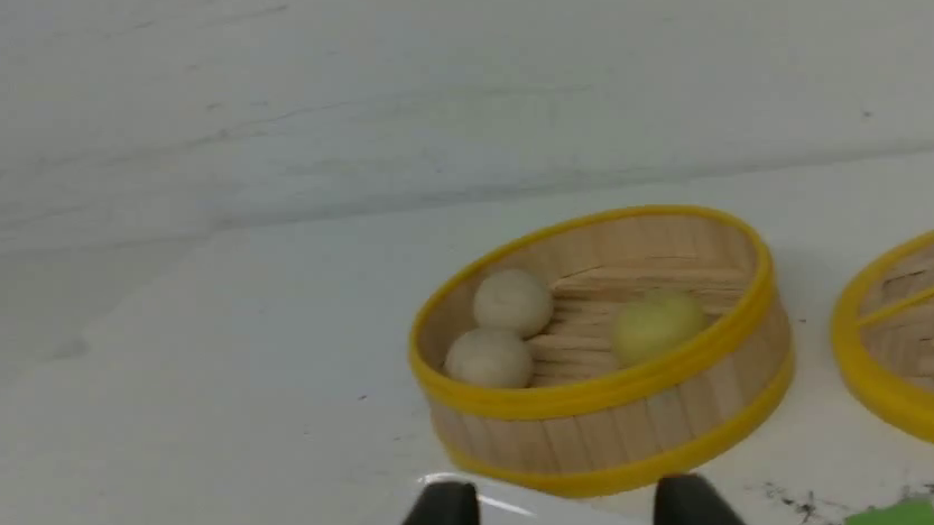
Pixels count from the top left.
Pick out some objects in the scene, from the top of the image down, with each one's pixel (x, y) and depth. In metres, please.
- white ball: [518, 301], 0.628 m
- yellow-green ball: [649, 327], 0.552 m
- white ball: [483, 357], 0.572 m
- round woven basket: [585, 425], 0.508 m

